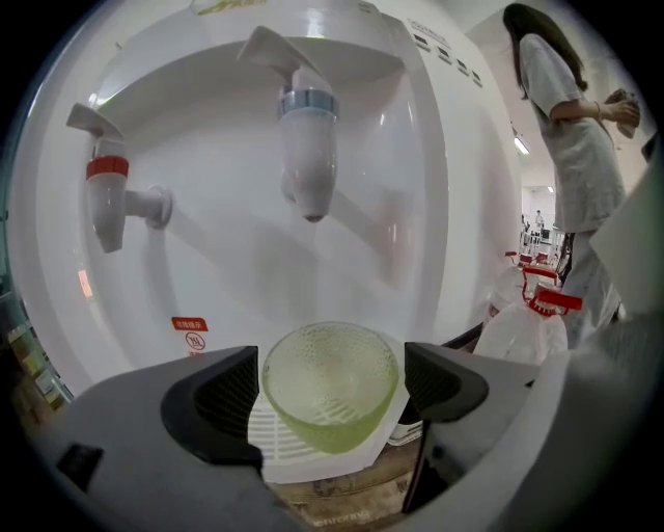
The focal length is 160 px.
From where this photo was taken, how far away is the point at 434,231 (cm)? 41.9
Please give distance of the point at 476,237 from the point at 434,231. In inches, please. 11.0
